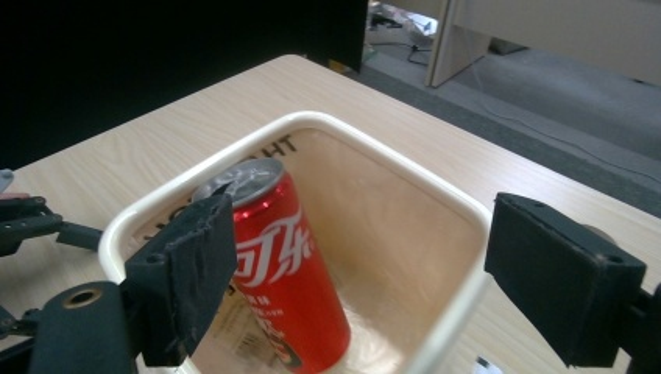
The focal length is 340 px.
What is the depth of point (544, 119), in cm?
155.3
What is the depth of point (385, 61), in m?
1.929
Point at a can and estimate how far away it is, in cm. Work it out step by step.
Position in the image: (282, 282)
Edge pixels: (238, 288), (317, 249)
Size in the image = √((317 − 238)² + (288 − 249)²) = 88 px
Actual size ≈ 5.0 cm
Depth = focal length × actual size / size in the image = 340 × 5.0 / 88 = 19.3 cm
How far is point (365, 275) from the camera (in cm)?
29.6
